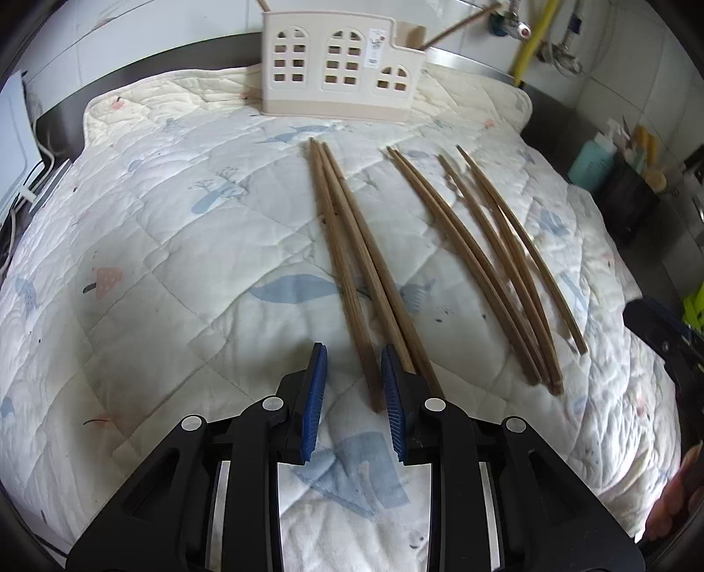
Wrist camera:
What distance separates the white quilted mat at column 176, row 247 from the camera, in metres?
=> 0.147
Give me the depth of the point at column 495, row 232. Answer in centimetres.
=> 18.8
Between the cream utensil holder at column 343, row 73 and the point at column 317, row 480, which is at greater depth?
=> cream utensil holder at column 343, row 73
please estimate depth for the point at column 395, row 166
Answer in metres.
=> 0.231
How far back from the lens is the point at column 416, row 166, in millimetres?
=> 237
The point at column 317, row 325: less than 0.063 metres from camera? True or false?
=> false
